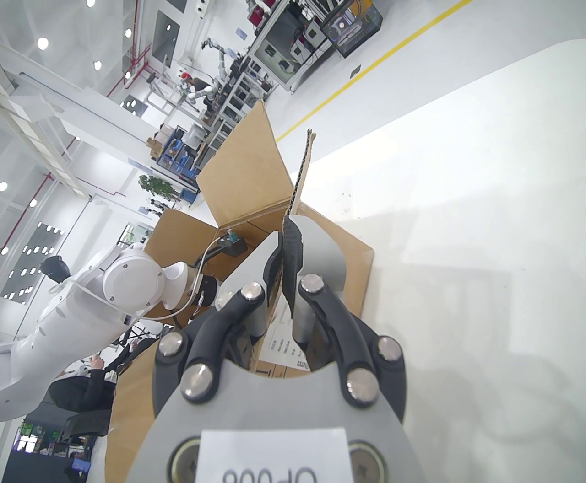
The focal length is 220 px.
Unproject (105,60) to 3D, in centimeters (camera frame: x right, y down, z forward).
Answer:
(-456.6, -441.3, 515.9)

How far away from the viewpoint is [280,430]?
4.9 centimetres

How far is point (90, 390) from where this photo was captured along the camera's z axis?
133.8 centimetres

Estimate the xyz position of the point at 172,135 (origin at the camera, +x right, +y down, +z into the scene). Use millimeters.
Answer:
(-2717, -2373, 5241)

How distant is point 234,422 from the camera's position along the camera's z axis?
5.1 centimetres

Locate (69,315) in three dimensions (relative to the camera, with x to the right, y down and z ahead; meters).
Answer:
(-0.284, 0.109, 0.275)

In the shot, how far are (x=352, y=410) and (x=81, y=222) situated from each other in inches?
331.20

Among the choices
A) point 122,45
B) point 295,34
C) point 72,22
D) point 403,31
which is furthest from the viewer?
point 122,45

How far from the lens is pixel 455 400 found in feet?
0.616

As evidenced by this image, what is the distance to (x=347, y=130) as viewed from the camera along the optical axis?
1733mm

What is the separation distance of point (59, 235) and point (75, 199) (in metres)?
1.159

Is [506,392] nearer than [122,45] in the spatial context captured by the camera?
Yes

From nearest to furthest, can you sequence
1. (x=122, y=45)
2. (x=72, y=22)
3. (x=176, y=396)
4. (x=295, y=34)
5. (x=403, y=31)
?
1. (x=176, y=396)
2. (x=403, y=31)
3. (x=295, y=34)
4. (x=72, y=22)
5. (x=122, y=45)

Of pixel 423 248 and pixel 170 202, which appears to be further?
pixel 170 202

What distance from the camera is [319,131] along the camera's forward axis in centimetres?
214.3

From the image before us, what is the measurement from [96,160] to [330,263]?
27.403ft

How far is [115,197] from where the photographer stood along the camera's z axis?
6378 mm

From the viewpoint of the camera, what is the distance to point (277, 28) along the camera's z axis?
9.797 feet

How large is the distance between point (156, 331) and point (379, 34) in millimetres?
3562

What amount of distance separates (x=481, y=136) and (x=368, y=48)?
2.523 meters

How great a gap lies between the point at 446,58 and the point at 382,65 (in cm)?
65.4

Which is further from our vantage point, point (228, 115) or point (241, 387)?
point (228, 115)

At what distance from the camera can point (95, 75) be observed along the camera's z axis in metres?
5.172
